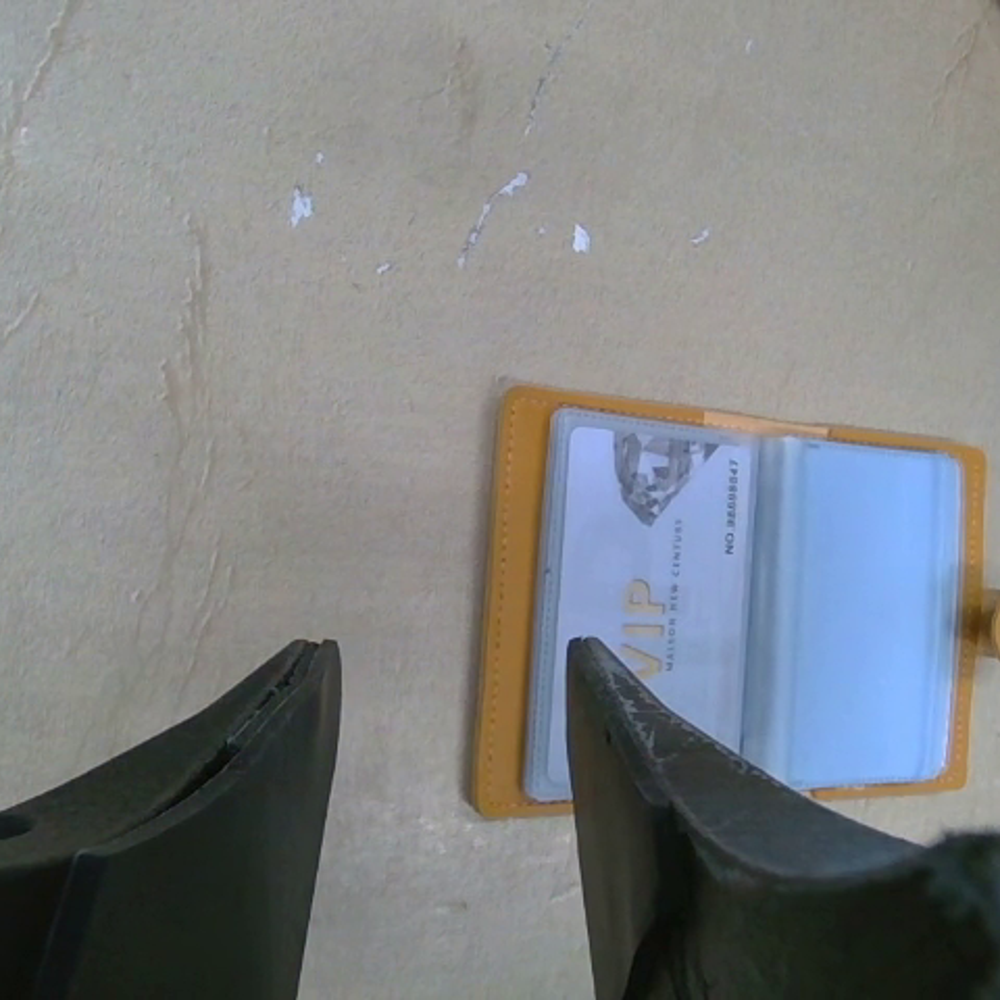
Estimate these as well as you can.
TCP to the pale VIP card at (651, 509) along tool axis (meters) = 0.069
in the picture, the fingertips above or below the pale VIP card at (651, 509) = below
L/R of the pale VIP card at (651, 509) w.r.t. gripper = right
